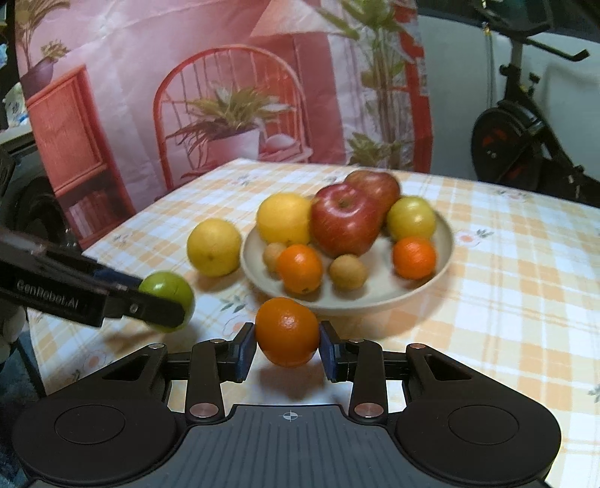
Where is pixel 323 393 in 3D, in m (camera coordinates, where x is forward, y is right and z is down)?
(0.156, 0.022, 0.080)

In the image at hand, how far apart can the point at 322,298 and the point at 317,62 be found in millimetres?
723

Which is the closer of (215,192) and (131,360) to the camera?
(131,360)

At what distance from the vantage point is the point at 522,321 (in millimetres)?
152

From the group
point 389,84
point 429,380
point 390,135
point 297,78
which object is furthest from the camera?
point 390,135

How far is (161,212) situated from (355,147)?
0.628 metres

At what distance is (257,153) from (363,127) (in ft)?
1.152

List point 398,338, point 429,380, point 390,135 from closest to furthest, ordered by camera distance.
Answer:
1. point 429,380
2. point 398,338
3. point 390,135

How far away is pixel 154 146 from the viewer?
619mm

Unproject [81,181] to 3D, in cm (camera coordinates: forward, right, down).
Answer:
(56.9, -54.4, -21.3)

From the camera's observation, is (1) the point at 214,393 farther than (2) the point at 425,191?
No

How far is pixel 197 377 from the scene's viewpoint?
7.2 centimetres

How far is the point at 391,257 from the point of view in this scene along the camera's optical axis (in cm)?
22.2

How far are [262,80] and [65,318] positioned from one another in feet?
2.380

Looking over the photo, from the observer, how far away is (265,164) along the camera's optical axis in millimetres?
580

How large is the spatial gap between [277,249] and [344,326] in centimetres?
9.1

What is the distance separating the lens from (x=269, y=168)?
54.6 centimetres

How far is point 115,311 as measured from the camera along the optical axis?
0.133m

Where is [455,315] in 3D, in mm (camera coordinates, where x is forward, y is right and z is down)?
(178, 124, 39)

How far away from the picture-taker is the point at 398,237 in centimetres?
23.8

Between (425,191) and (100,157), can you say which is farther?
(100,157)

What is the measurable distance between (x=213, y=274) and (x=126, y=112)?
583 mm

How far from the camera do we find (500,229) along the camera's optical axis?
24.6cm
